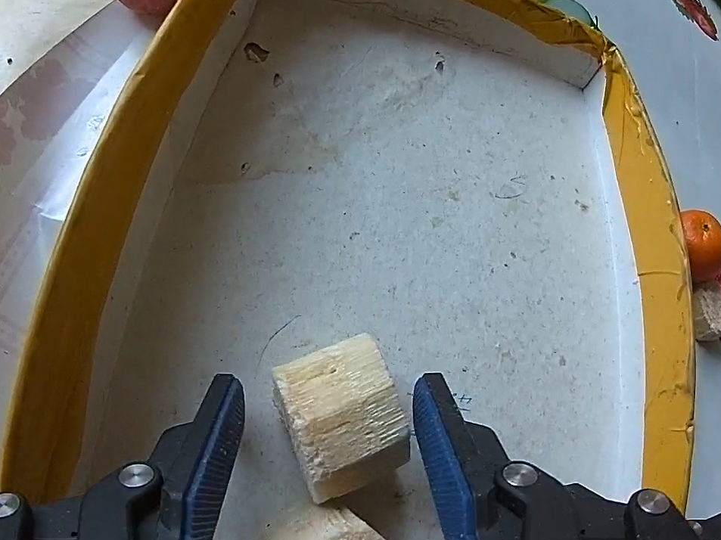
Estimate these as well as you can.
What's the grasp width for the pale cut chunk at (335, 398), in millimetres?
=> 27
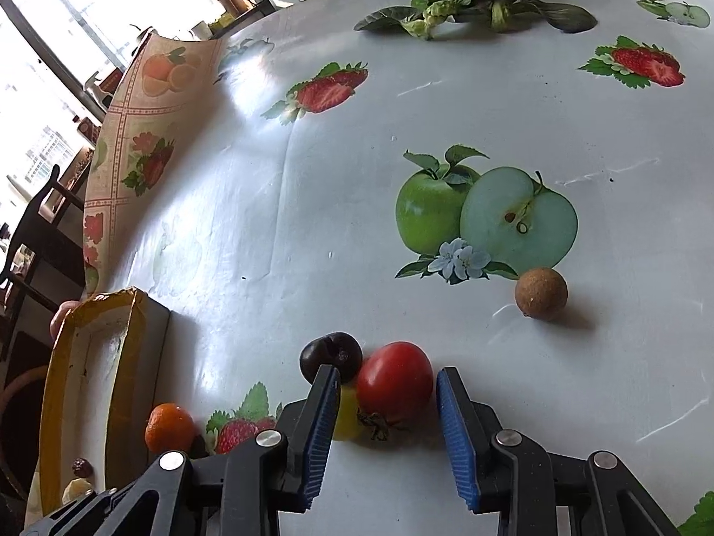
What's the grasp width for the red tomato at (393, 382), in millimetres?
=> 29
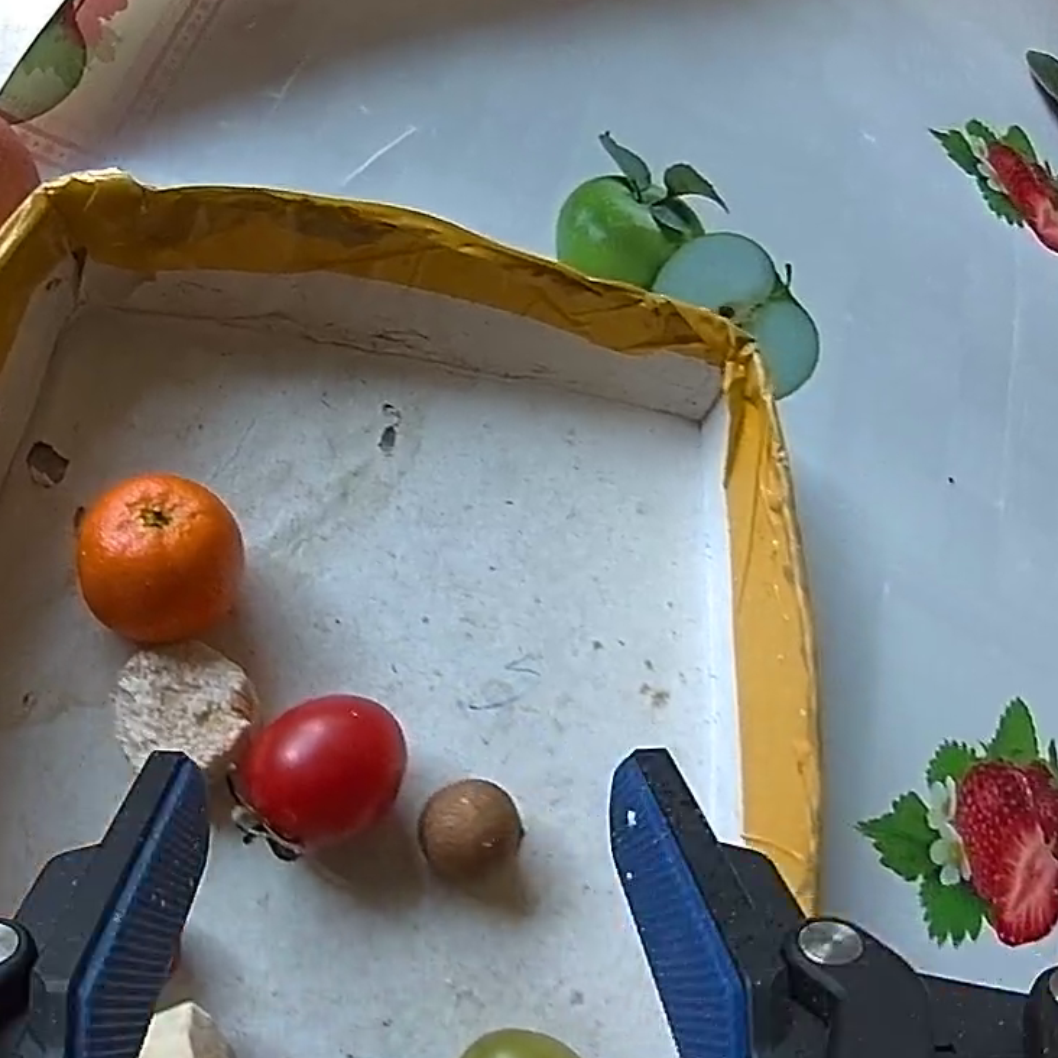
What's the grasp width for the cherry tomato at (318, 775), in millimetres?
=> 32
